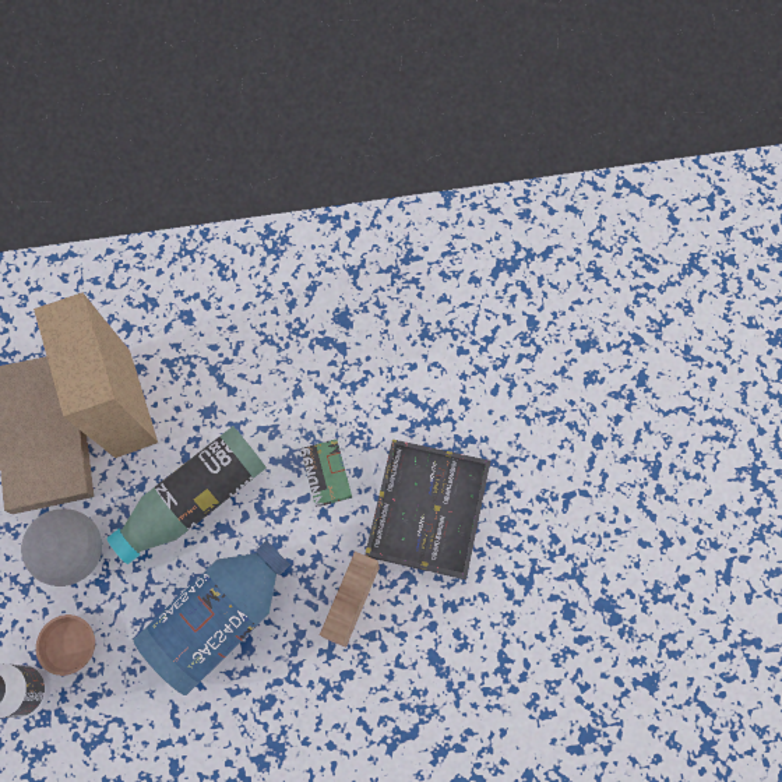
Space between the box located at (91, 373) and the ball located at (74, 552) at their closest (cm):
5.9 cm
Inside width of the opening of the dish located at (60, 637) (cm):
4.6 cm
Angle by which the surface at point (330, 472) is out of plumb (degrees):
90 deg
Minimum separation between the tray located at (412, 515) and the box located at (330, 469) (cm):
2.4 cm
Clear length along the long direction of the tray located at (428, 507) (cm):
10.0 cm
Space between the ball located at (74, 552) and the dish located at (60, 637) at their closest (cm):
2.5 cm
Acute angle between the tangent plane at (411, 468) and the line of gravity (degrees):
90 deg
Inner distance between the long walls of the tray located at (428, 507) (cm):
8.4 cm
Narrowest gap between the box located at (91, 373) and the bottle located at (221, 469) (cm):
4.1 cm
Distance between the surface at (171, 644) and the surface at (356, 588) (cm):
15.7 cm
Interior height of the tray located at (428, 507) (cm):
0.9 cm
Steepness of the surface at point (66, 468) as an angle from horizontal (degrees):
0 deg
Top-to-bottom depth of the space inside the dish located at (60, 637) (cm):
1.1 cm
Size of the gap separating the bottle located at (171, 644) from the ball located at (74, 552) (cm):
7.0 cm
